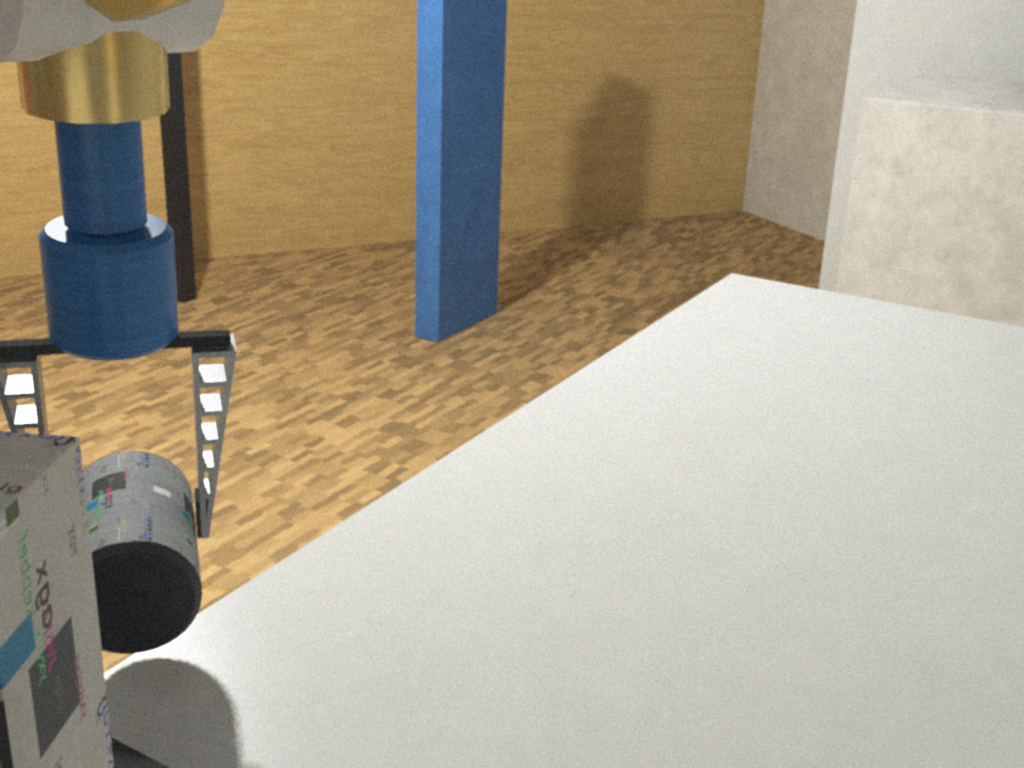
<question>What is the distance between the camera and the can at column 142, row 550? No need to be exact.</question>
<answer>65 centimeters.</answer>
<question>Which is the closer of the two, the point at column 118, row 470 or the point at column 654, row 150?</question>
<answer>The point at column 118, row 470.</answer>
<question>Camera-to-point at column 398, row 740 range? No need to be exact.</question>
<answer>67 centimeters.</answer>
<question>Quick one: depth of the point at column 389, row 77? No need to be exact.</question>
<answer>383 centimeters.</answer>
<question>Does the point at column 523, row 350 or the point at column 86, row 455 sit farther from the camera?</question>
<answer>The point at column 523, row 350.</answer>
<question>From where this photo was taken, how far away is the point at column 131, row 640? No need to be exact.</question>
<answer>67 centimeters.</answer>
